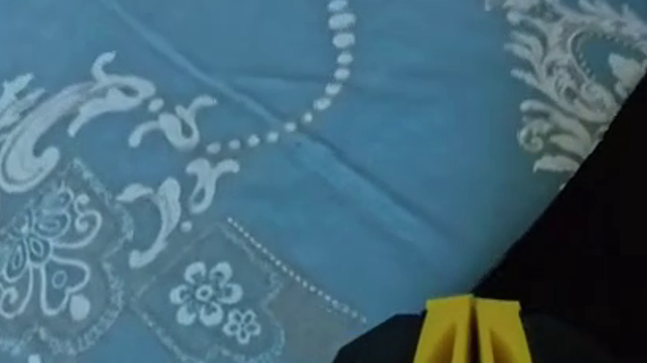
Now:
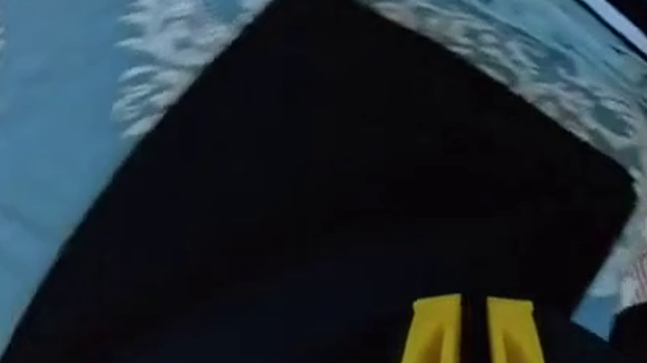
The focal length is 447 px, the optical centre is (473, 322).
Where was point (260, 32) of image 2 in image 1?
[637, 107]
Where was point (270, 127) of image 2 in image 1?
out of view
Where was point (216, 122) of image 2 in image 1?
[618, 182]
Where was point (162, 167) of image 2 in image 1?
[576, 209]
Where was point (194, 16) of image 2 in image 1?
[573, 69]
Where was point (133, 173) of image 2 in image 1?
[548, 206]
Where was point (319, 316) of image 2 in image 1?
out of view
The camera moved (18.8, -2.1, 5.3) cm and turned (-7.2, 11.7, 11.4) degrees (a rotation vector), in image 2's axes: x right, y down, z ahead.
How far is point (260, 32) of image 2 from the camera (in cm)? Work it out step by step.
Match in image 1: (637, 107)
Lens distortion: too large to triangulate
Estimated depth ~ 27.4 cm
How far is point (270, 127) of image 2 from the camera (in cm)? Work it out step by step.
Match in image 1: out of view, so can't triangulate
Estimated depth ~ 26.4 cm
